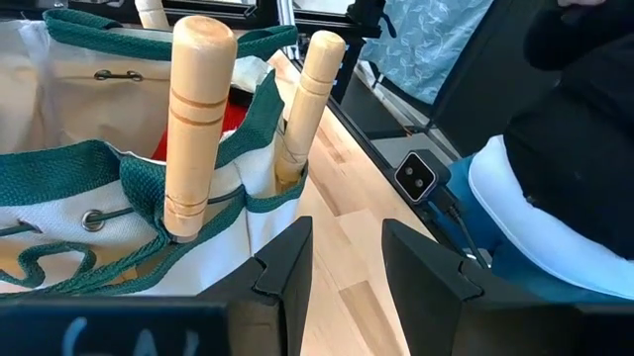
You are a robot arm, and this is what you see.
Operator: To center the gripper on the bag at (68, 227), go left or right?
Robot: Left.
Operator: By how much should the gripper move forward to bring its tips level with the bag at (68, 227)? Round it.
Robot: 2 centimeters.
